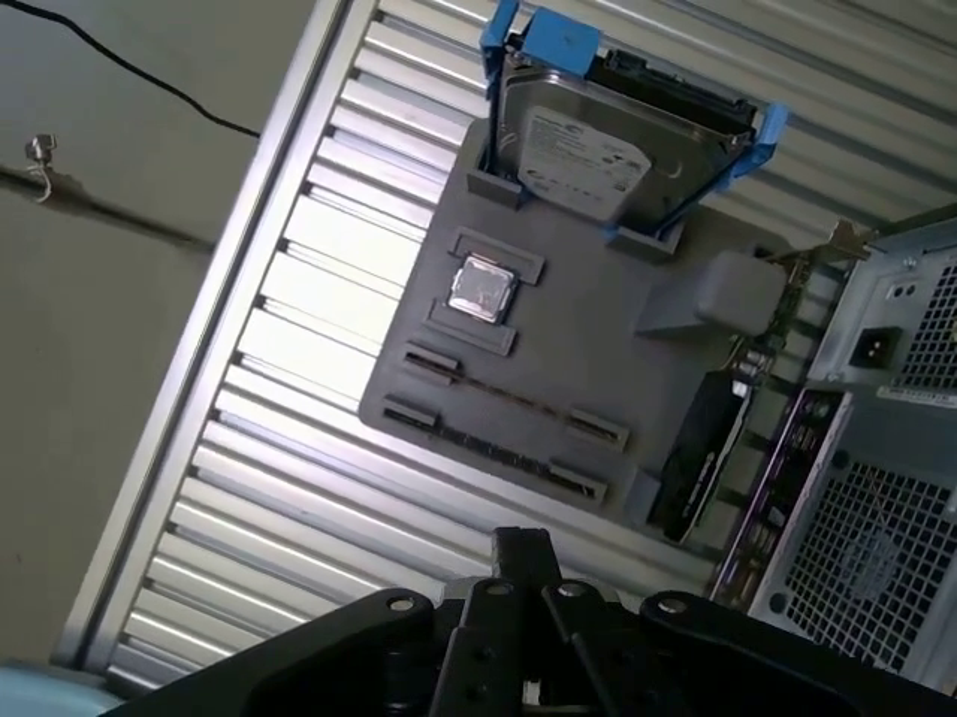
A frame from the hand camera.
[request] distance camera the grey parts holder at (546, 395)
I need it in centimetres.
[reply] 37.0 centimetres
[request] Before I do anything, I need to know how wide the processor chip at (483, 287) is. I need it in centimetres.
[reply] 3.4 centimetres
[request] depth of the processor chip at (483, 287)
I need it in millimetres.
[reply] 357 millimetres
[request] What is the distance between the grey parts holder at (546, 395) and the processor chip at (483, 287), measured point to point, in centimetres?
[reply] 7.7 centimetres
